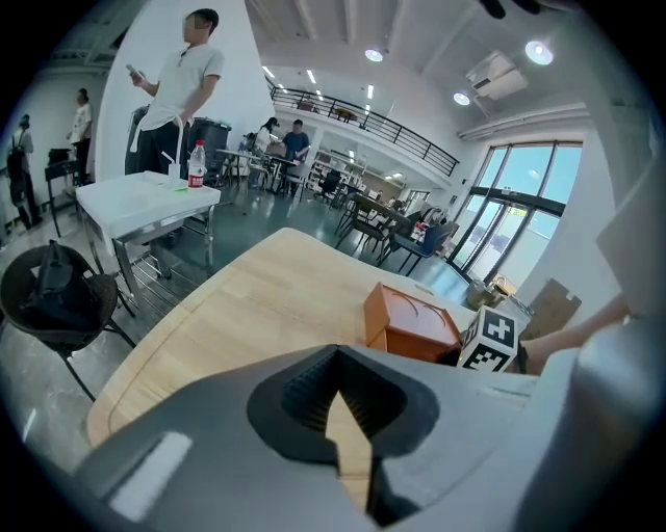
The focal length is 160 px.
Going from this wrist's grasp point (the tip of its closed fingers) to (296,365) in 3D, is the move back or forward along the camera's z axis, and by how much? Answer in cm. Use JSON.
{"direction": "back", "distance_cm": 3.1}

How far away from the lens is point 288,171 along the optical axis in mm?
2626

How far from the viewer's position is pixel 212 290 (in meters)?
0.258

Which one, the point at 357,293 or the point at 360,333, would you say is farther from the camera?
the point at 357,293

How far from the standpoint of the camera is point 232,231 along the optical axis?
129.4 cm

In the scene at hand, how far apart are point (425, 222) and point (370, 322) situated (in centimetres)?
591.3

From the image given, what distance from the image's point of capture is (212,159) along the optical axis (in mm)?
1578

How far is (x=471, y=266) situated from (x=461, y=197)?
8.062 ft

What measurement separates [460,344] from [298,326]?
372 millimetres

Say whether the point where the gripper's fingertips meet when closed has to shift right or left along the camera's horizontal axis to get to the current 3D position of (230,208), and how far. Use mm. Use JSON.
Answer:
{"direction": "left", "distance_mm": 1315}

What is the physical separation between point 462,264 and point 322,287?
4955 millimetres

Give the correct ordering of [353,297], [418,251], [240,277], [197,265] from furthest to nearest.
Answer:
[418,251] > [197,265] > [353,297] > [240,277]

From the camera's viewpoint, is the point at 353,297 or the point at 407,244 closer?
the point at 353,297

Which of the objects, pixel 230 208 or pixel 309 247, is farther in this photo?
pixel 230 208

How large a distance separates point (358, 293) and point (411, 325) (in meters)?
0.178

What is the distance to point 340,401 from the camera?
191 mm

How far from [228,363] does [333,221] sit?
9.429 ft

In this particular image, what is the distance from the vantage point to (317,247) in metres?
0.585

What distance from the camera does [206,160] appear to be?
1488 mm

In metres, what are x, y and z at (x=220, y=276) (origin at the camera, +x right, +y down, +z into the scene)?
(-0.248, 0.017, 0.292)

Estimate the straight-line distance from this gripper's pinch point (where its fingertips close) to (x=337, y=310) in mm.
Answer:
247

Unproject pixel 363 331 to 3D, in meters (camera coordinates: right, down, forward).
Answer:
(0.060, 0.138, 0.326)

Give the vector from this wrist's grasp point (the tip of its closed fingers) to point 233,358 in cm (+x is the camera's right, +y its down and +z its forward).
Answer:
(-15.5, 7.6, 7.4)

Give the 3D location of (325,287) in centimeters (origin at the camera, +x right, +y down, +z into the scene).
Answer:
(-2.8, 4.8, 40.6)

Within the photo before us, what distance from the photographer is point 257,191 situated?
2.759 metres

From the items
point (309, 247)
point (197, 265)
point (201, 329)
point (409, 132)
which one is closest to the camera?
point (201, 329)

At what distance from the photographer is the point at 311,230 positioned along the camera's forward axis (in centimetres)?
205.0
